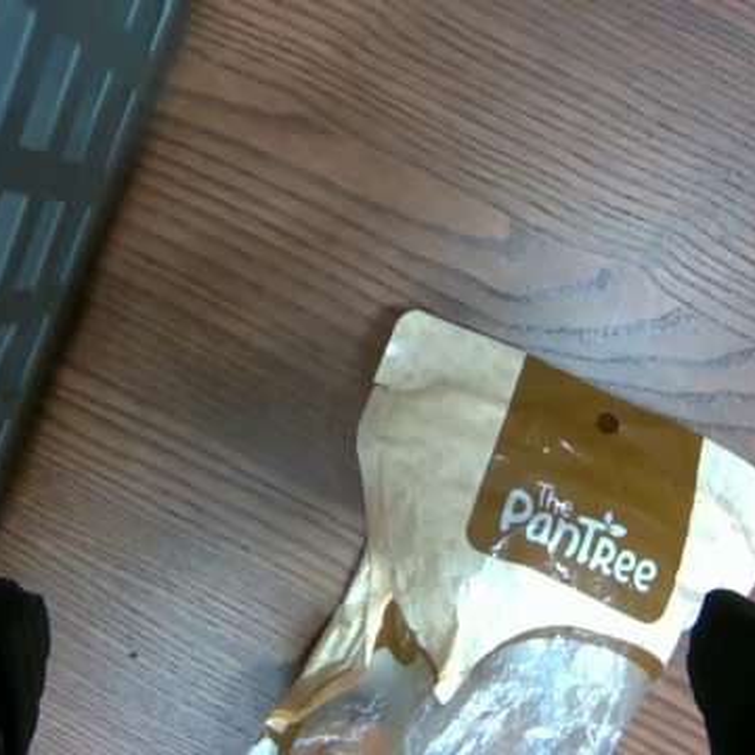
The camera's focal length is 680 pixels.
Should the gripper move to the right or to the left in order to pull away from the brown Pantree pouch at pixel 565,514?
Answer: left
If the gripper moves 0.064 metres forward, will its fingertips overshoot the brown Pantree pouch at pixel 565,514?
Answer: No.
